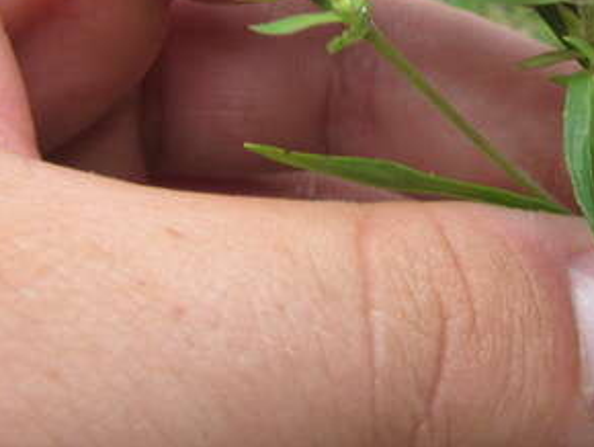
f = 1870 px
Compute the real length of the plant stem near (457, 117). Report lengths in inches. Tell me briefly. Maybe 1.0 inches.
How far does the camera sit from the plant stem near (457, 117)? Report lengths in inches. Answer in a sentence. It's about 6.9 inches away.
